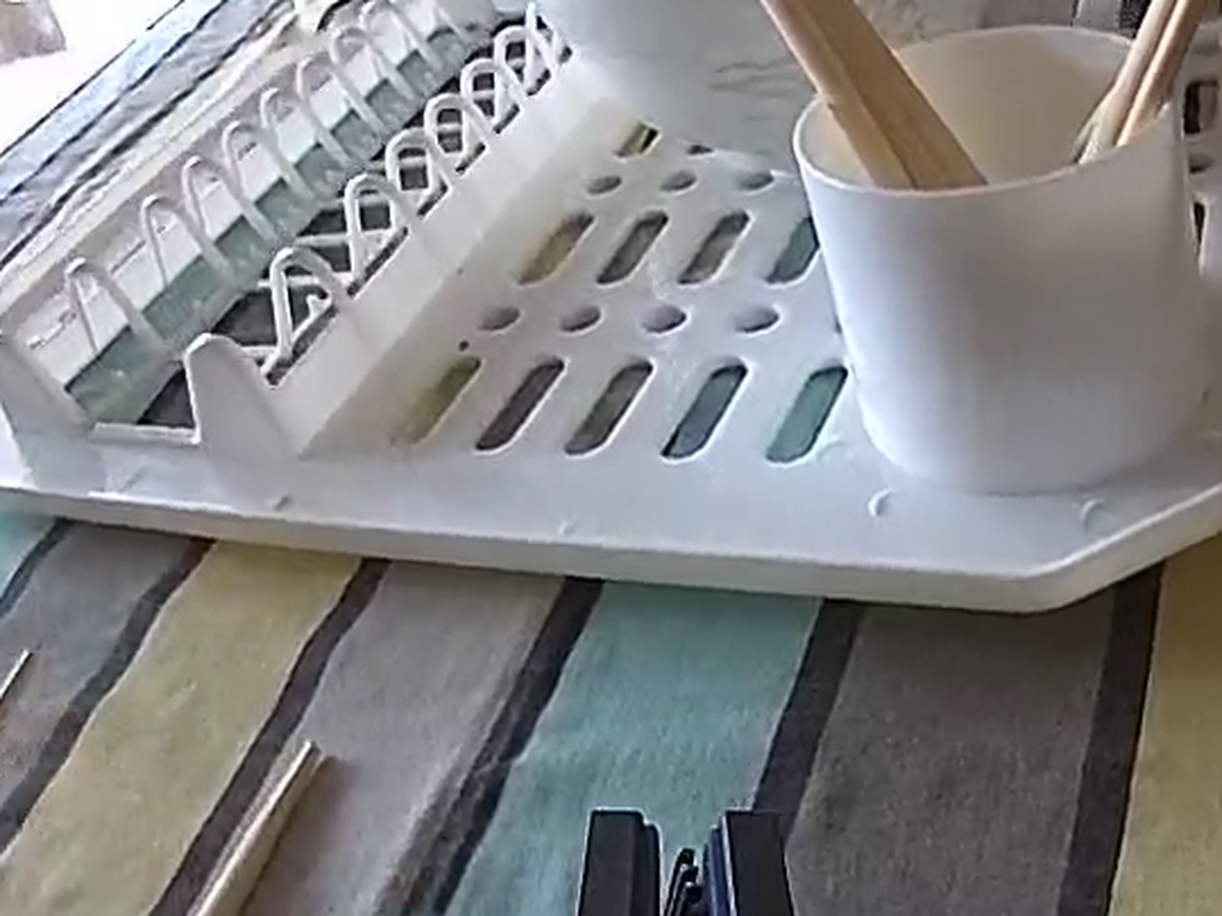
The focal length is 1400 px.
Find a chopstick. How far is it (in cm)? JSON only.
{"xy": [855, 73], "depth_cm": 24.5}
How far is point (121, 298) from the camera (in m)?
0.366
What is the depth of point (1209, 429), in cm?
23.3
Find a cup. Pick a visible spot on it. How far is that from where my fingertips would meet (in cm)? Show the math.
Where the fingertips would meet: at (674, 891), depth ≈ 12.9 cm
Cup: at (1019, 320), depth ≈ 21.6 cm
Ahead = object depth − fingertip depth = 21.6 − 12.9 = 8.7 cm
Right of the fingertips ≈ 5.6 cm
Down from the fingertips ≈ -6.6 cm
Total distance = √(ahead² + right² + down²) = √(8.7² + 5.6² + (-6.6)²) = 12.3 cm
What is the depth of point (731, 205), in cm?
35.5
